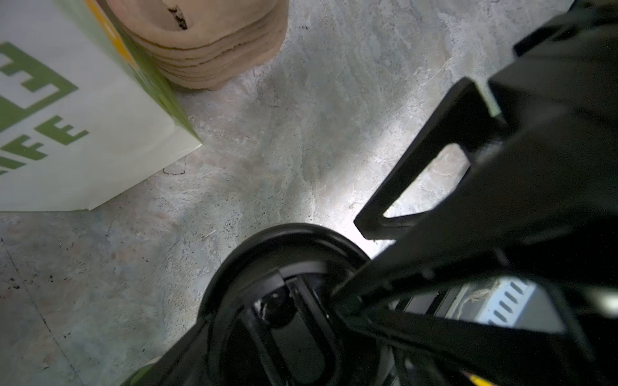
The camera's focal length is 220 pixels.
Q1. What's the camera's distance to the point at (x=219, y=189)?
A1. 19.8 cm

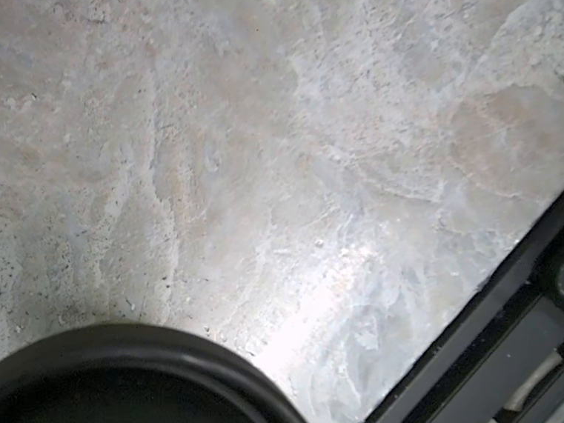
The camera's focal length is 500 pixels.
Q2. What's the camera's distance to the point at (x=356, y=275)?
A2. 23.5 cm

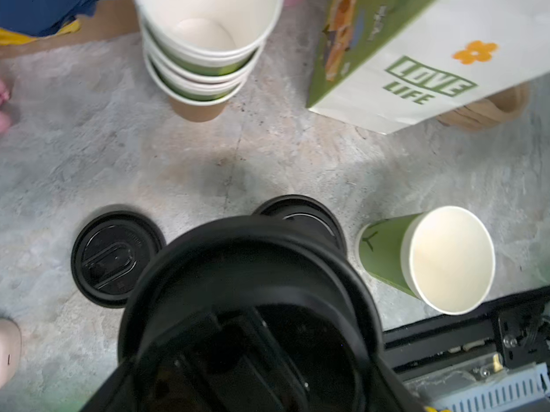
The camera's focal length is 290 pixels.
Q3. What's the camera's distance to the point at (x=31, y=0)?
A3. 23.9 cm

